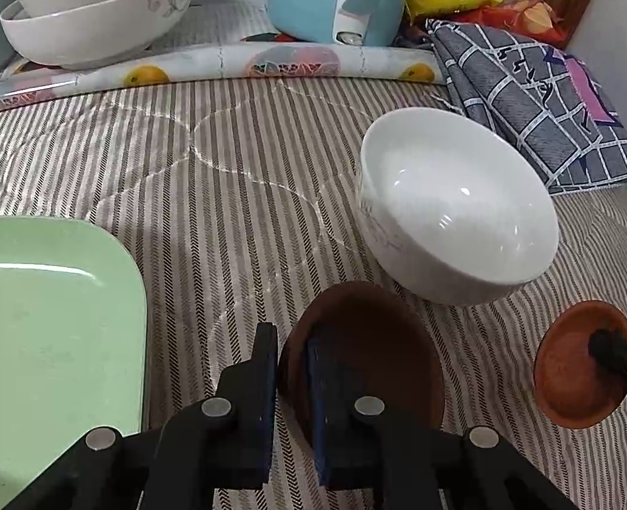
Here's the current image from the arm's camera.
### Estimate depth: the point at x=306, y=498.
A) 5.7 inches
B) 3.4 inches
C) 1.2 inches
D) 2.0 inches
A

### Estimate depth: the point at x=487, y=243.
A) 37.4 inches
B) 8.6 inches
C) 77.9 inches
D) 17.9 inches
B

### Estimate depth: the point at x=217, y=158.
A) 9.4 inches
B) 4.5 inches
A

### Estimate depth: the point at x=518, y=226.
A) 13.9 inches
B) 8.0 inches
B

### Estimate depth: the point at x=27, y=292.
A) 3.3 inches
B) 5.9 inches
B

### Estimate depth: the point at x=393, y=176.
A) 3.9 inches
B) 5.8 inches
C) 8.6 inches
C

